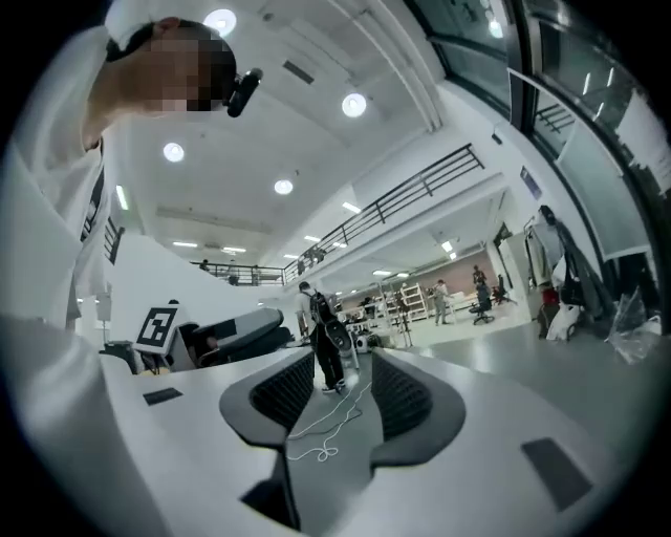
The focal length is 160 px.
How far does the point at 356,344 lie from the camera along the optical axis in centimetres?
387.9

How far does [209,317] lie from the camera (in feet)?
10.286

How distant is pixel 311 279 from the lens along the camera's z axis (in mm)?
5584
